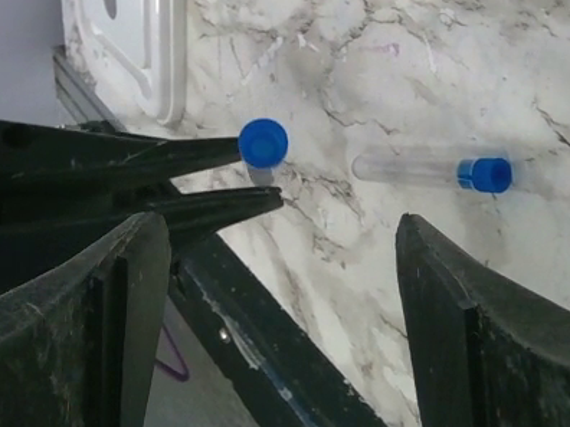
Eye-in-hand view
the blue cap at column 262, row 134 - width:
1.3 centimetres
